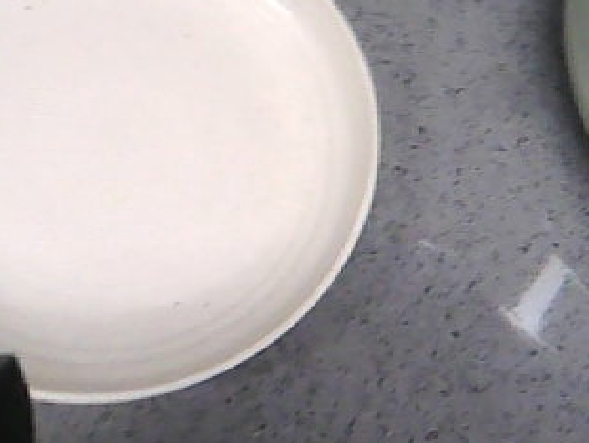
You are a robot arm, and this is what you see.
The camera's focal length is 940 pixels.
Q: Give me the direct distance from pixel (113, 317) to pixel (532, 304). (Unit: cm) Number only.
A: 16.0
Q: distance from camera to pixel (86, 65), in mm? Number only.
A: 362
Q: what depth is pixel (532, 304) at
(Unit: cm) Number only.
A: 37.0
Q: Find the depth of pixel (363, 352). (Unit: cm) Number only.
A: 35.3
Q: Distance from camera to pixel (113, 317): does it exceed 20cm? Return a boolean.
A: true
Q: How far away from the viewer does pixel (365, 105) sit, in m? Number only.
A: 0.356
